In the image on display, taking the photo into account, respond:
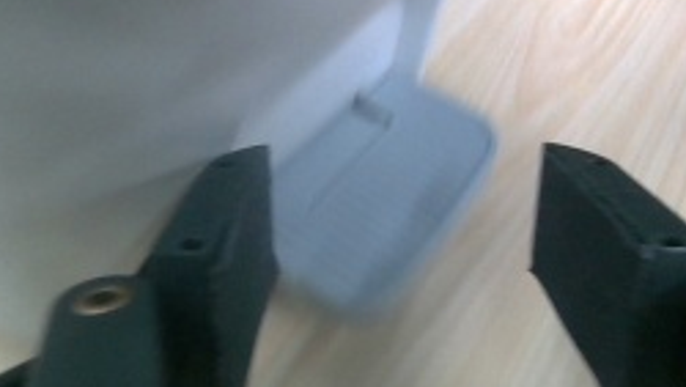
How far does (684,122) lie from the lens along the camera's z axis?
210 mm

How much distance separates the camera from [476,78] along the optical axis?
0.707 feet

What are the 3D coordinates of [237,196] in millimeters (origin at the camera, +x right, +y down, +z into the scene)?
(-15, 0, 85)

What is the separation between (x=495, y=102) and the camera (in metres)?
0.21

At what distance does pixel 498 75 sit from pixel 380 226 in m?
0.09

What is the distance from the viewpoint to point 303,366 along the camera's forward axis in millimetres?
146

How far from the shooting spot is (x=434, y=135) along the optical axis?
185 millimetres

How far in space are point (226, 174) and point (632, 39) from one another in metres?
0.21

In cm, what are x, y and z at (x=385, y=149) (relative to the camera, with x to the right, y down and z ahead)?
(1.3, -1.4, 18.1)

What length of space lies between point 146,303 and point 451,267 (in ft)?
0.37

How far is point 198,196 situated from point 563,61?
18.3 centimetres

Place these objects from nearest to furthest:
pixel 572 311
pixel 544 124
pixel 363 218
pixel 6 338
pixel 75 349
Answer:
pixel 75 349
pixel 572 311
pixel 6 338
pixel 363 218
pixel 544 124

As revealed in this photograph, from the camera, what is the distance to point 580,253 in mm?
86

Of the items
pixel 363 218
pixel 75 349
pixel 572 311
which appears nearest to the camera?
pixel 75 349

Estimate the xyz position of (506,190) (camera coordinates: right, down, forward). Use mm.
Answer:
(51, -1, 185)

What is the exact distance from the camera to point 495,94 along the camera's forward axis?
0.693ft

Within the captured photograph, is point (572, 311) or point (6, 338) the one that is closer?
point (572, 311)

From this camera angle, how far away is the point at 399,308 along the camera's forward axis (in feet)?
0.52

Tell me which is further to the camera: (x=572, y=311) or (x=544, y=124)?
(x=544, y=124)

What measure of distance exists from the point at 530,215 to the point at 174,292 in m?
0.13

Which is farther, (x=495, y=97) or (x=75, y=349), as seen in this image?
(x=495, y=97)

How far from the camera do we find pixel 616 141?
0.662ft

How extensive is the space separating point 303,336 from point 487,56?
0.429 feet
